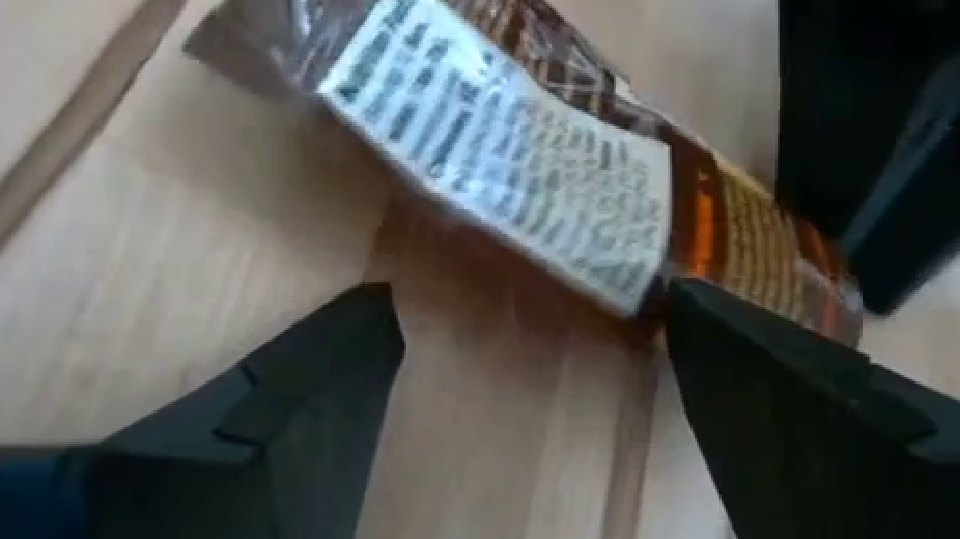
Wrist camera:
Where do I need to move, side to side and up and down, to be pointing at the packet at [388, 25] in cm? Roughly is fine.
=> Move the gripper 2 cm to the left and 4 cm up.
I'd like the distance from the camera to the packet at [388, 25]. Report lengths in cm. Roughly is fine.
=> It's about 10 cm away.
